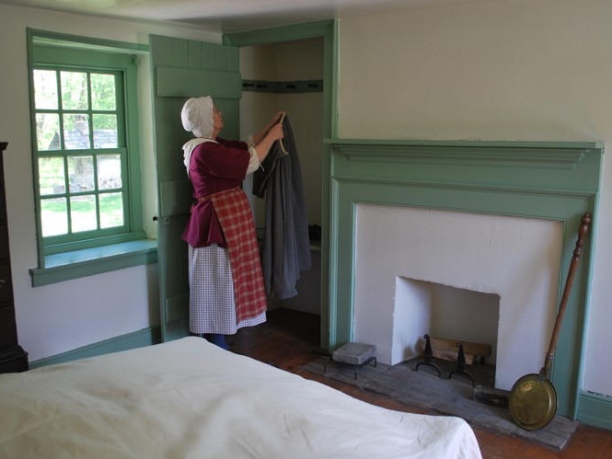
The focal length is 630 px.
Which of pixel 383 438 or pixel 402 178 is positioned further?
pixel 402 178

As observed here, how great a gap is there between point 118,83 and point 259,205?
1379 millimetres

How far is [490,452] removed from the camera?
278 cm

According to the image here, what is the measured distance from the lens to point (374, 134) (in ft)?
11.8

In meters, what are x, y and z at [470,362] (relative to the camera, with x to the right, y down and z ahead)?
(0.95, 0.77, 3.64)

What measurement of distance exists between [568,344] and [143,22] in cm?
292

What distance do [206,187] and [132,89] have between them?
38.3 inches

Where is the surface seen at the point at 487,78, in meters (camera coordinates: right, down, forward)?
(0.90, -0.75, 3.15)

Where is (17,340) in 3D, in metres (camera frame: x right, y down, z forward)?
(-1.38, 0.53, 3.01)

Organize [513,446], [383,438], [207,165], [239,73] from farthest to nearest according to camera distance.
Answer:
[239,73]
[207,165]
[513,446]
[383,438]

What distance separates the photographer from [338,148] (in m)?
3.67

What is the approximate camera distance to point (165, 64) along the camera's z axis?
3.64 meters

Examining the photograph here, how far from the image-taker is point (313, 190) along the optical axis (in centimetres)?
472

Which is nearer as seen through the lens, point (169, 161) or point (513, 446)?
point (513, 446)

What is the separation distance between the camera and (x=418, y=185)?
339cm

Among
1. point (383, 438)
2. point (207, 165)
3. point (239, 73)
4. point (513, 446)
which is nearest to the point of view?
point (383, 438)

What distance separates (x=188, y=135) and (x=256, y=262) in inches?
35.0

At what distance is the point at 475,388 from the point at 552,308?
0.59 m

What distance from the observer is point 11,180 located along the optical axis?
127 inches

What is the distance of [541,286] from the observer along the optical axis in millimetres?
3073

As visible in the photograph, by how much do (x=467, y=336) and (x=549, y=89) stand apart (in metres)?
1.53

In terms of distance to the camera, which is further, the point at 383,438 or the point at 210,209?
the point at 210,209

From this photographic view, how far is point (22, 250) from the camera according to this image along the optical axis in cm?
331
